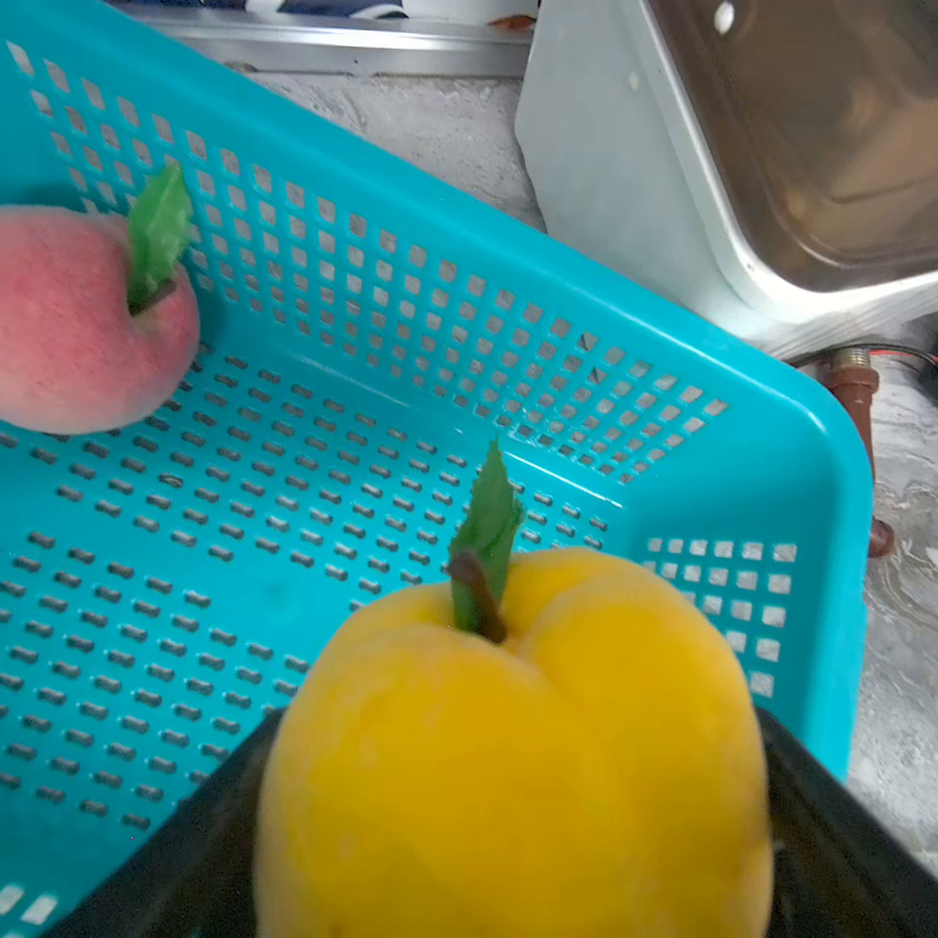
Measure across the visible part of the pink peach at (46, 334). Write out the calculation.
Physical size ≈ 6.7 cm
Edges: (31, 429), (68, 210)
Apparent size = √((68 - 31)² + (429 - 210)²) = 222 px
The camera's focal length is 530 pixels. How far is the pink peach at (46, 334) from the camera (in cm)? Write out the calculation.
Distance from the camera = focal length × physical size / apparent size = 530 × 6.7 / 222 = 16.0 cm
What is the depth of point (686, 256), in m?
0.174
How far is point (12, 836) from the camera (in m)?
0.180
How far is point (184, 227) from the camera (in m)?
0.183
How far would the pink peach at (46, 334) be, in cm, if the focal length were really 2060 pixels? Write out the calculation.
Distance from the camera = focal length × physical size / apparent size = 2060 × 6.7 / 222 = 62.2 cm
